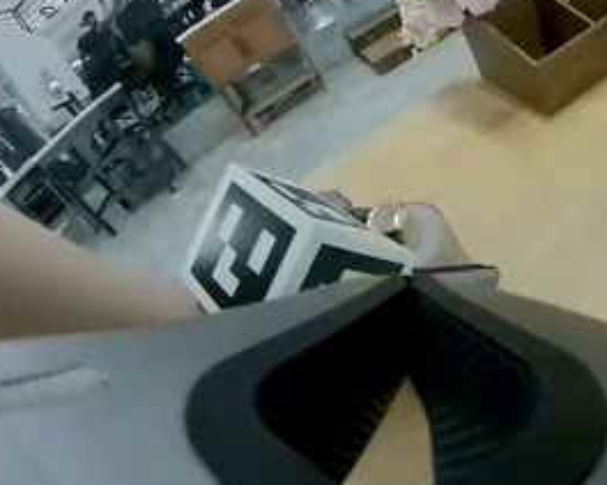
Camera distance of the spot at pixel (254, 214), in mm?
162 millimeters

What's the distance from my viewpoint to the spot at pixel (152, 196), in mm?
2605 millimeters

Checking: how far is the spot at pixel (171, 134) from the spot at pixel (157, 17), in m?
1.028 meters

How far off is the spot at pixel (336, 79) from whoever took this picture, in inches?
77.8 inches

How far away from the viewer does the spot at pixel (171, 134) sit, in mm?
2466 millimeters

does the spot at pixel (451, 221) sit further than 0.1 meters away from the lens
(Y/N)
Y

